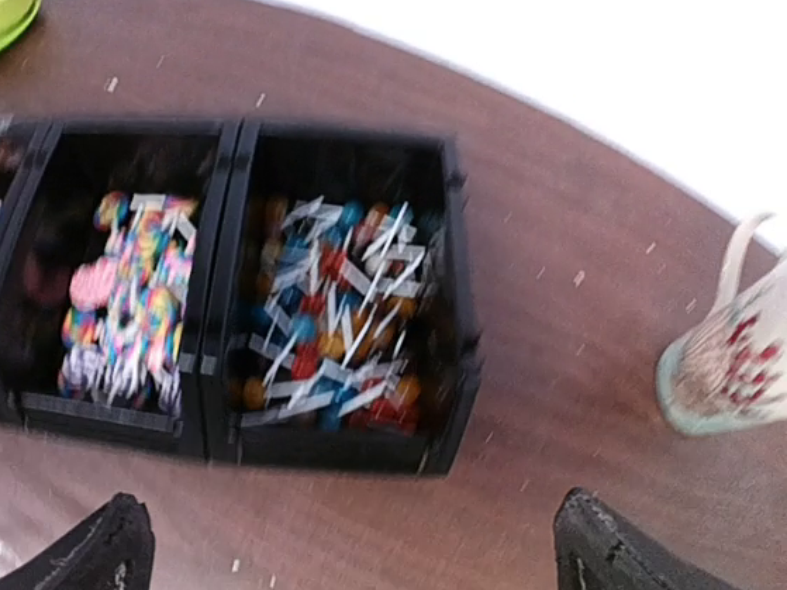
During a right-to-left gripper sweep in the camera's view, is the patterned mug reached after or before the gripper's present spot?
before
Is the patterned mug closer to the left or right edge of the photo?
right
